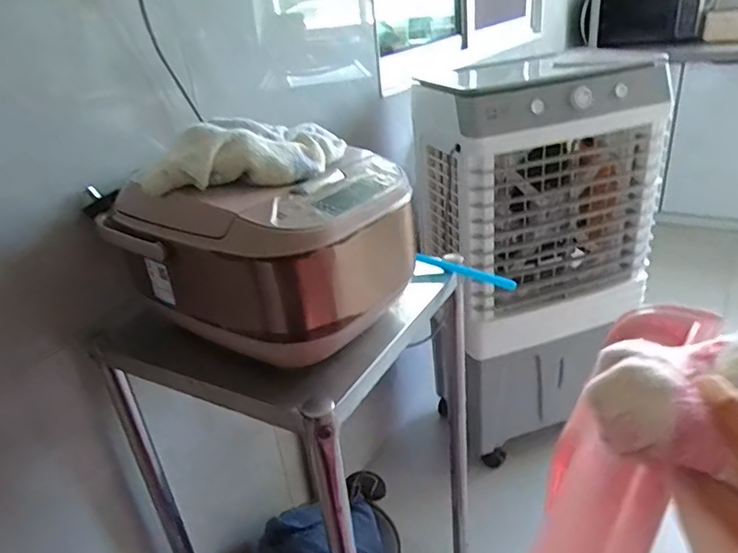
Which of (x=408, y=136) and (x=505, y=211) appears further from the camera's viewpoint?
(x=408, y=136)

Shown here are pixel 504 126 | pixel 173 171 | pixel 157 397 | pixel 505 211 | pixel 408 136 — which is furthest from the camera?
pixel 408 136

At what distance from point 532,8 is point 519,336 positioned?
165.2 centimetres

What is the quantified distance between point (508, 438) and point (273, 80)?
130.4 cm

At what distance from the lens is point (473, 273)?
0.797 metres

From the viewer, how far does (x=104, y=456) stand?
3.000 ft

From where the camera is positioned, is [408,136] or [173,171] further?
[408,136]

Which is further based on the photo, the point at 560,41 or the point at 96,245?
the point at 560,41

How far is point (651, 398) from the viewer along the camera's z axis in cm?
33.8

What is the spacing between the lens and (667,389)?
13.31 inches

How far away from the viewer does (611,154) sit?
1223mm

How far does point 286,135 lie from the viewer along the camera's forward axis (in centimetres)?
66.2

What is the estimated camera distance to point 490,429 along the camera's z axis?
151.2 cm

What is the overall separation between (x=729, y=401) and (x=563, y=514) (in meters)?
0.130

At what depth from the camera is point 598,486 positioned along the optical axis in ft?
1.212

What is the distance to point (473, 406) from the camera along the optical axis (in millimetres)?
1482

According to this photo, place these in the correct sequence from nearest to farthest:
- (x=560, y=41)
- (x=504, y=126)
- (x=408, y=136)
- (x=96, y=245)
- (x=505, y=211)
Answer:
(x=96, y=245) < (x=504, y=126) < (x=505, y=211) < (x=408, y=136) < (x=560, y=41)

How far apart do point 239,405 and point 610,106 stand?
100.0cm

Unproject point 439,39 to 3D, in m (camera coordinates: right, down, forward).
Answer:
(0.233, -0.779, 1.775)

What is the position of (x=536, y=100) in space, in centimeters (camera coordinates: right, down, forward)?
(34.0, -35.6, 109.0)

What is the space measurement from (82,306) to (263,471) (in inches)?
22.50

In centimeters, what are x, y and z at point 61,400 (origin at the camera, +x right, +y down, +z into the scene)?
(-45.9, 18.5, 80.5)

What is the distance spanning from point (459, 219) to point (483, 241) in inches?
3.01
